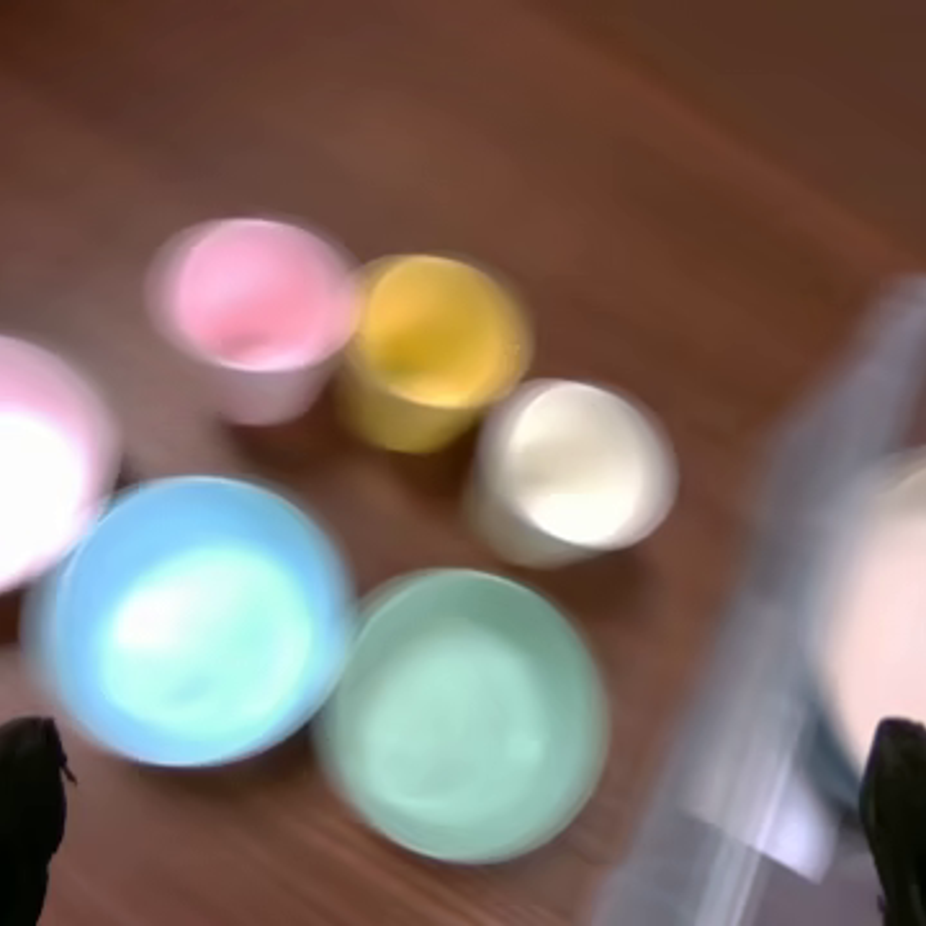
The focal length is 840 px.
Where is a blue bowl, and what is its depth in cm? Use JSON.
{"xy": [191, 616], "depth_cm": 38.2}
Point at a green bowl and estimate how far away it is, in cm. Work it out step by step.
Position in the image: (459, 731)
Edge pixels: (417, 852), (524, 587)
Span in the image = sqrt((524 - 417)^2 + (852 - 587)^2) = 286 px
Real span ≈ 12.0 cm
Depth = focal length * real span / span in the image = 840 * 12.0 / 286 = 35.2 cm
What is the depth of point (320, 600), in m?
0.374
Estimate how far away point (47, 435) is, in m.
0.389
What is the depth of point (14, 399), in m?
0.390
